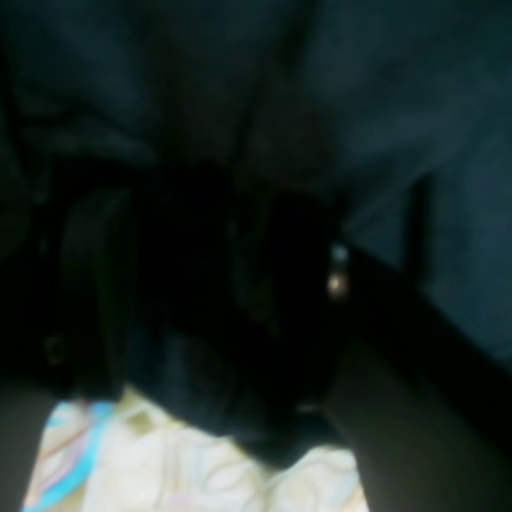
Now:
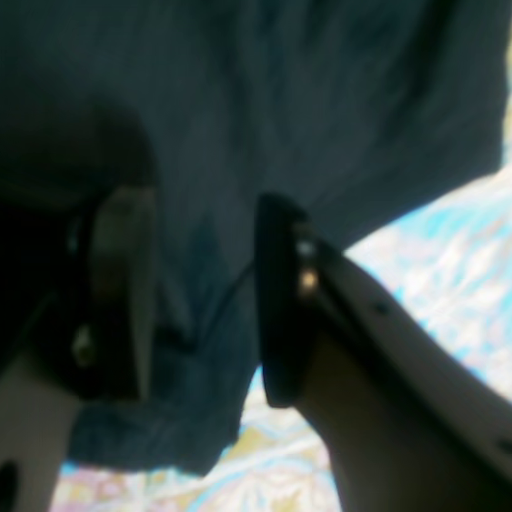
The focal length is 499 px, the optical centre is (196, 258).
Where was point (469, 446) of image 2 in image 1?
on the gripper
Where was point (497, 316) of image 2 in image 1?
out of view
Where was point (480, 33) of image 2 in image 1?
out of view
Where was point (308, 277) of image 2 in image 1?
on the gripper
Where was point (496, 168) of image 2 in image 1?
out of view
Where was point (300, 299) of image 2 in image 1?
on the gripper
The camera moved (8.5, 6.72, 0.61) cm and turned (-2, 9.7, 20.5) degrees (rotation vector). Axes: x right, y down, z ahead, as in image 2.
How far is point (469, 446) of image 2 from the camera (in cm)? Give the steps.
In image 1: it moves with the camera, so can't triangulate
Depth ≈ 5.4 cm
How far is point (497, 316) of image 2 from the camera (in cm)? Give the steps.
In image 1: out of view, so can't triangulate
Depth ≈ 22.3 cm
